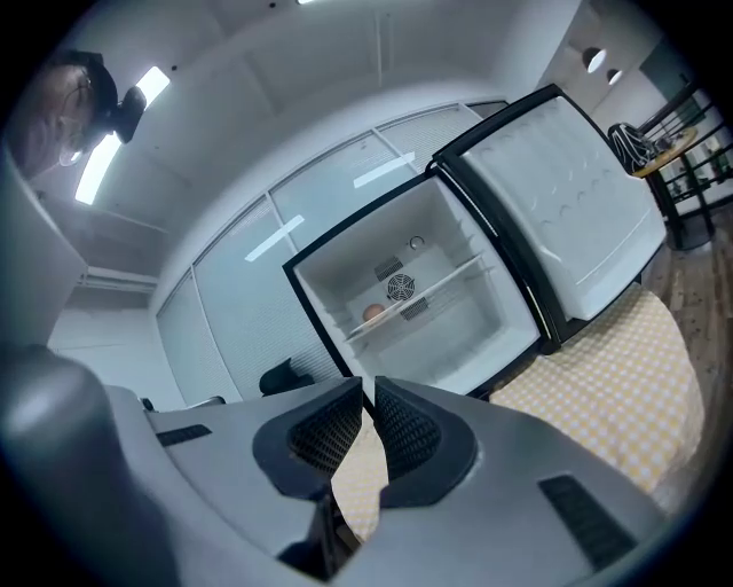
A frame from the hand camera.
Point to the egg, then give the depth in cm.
(x=375, y=308), 42 cm

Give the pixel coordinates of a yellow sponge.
I don't see the yellow sponge anywhere in the frame.

